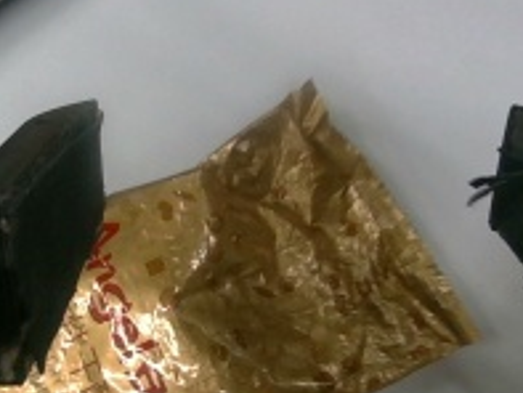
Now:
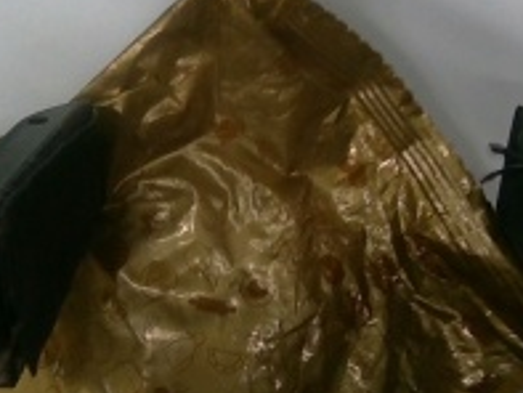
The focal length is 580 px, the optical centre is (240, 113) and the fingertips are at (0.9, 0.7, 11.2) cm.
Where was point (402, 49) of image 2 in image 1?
[384, 164]
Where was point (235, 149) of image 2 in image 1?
[282, 206]
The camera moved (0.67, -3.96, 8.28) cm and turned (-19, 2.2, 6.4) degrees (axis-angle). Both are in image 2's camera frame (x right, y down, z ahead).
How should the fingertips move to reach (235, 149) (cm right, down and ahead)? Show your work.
Match in image 1: (282, 206)
Lens distortion: small
Without the rotation = (282, 206) rotated by (19, -2.2, -6.4) degrees = (259, 8)
Disparity in y = 8 - 149 = -141 px
Pixels from centre = 8 - 113 = -105 px
Depth = (focal length × move down - pixels from centre × move ahead) / disparity = (580 × (-3.96) - (-105) × 8.28) / (-141) = (-2296.8 - (-869.4)) / (-141) = -1427.4 / (-141) = 10.1 cm
Right of the camera = (x - centre x) × depth / focal length = (235 - 240) × 10.1 / 580 = -0.1 cm
Down from the camera = (y - centre y) × depth / focal length = (149 - 113) × 10.1 / 580 = 0.6 cm
Offset = (right, down, depth) - fingertips = (-0.1, 0.6, 10.1) - (0.9, 0.7, 11.2) = (-1.0, -0.1, -1.1) cm
Between the fingers? yes
